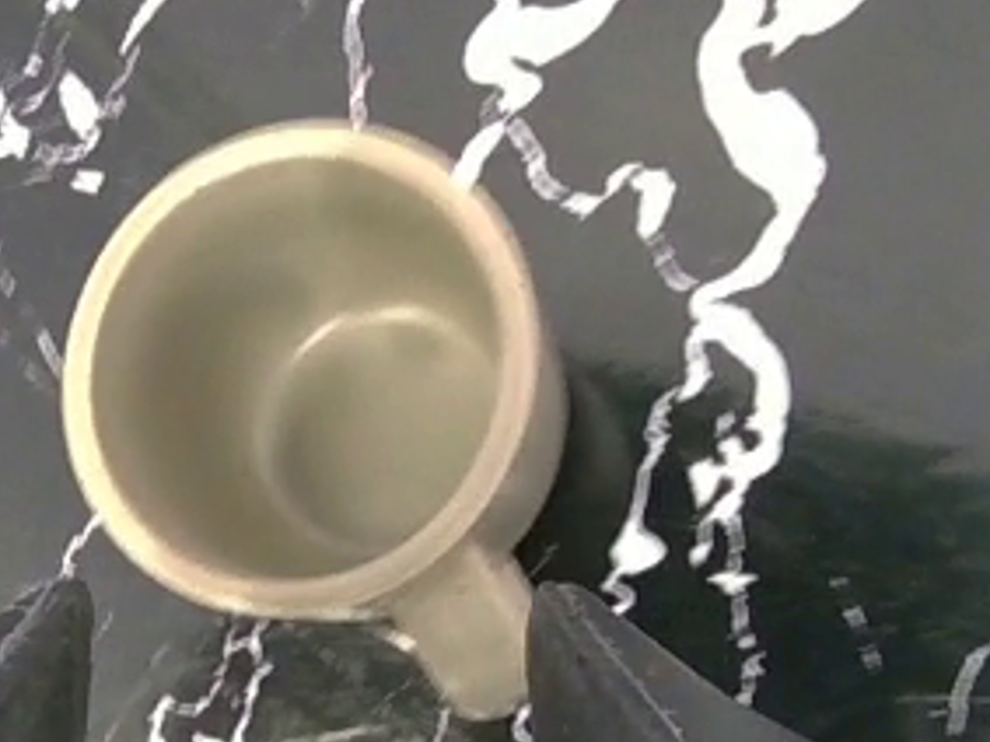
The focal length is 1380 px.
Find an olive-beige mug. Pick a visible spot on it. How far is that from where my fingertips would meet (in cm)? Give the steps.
Where the fingertips would meet: at (305, 617), depth ≈ 14.9 cm
Olive-beige mug: at (309, 407), depth ≈ 23.2 cm
Ahead = object depth - fingertip depth = 23.2 - 14.9 = 8.3 cm
Right of the fingertips ≈ 0.0 cm
Down from the fingertips ≈ -2.5 cm
Distance = sqrt(ahead^2 + right^2 + down^2) = sqrt(8.3^2 + 0.0^2 + (-2.5)^2) = 8.7 cm
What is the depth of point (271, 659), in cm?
23.0
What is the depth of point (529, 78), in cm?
23.6
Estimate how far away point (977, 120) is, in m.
0.210
